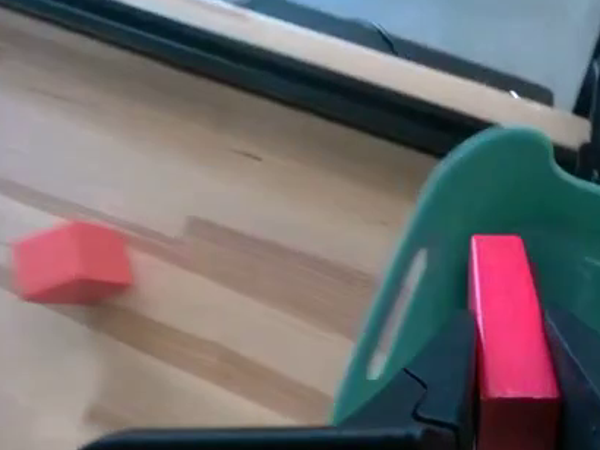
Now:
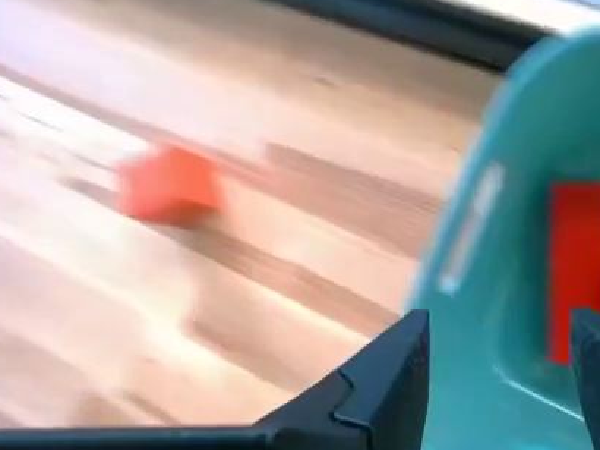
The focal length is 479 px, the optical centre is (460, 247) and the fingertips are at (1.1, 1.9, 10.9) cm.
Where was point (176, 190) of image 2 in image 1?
[83, 268]
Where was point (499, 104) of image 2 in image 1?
[431, 186]
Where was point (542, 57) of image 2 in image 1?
[468, 147]
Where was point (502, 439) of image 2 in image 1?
out of view
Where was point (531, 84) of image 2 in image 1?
[459, 169]
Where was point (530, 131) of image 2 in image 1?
[457, 212]
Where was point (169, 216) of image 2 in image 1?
[72, 295]
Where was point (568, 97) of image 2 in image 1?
[492, 182]
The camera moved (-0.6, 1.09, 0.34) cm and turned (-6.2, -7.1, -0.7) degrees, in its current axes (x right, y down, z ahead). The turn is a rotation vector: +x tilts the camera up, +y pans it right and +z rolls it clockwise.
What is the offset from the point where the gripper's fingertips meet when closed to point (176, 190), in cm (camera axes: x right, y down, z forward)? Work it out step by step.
In image 1: (83, 268)
Lens distortion: small
With the camera's turn undone = (83, 268) rotated by (6.2, 7.1, 0.7) degrees = (171, 213)
Parallax in y = 213 - 190 = 23 px
Pixels from centre = 213 - 247 = -34 px
Depth = (focal length * move down - pixels from centre * move ahead) / parallax = (479 * 1.09 - (-34) * 0.34) / 23 = (522.11 - (-11.56)) / 23 = 533.67 / 23 = 23.2 cm
Right of the camera = (x - centre x) * depth / focal length = (176 - 460) * 23.2 / 479 = -13.8 cm
Down from the camera = (y - centre y) * depth / focal length = (190 - 247) * 23.2 / 479 = -2.8 cm
Offset = (right, down, depth) - fingertips = (-13.8, -2.8, 23.2) - (1.1, 1.9, 10.9) = (-14.9, -4.7, 12.3) cm
Between the fingers? no
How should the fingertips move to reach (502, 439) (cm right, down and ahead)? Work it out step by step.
In image 1: out of view, so can't triangulate
Depth by eye: about 20.7 cm
Right of the camera = (x - centre x) * depth / focal length = (502 - 460) * 20.7 / 479 = 1.8 cm
Down from the camera = (y - centre y) * depth / focal length = (439 - 247) * 20.7 / 479 = 8.3 cm
Offset = (right, down, depth) - fingertips = (1.8, 8.3, 20.7) - (1.1, 1.9, 10.9) = (0.7, 6.4, 9.8) cm
Between the fingers? no
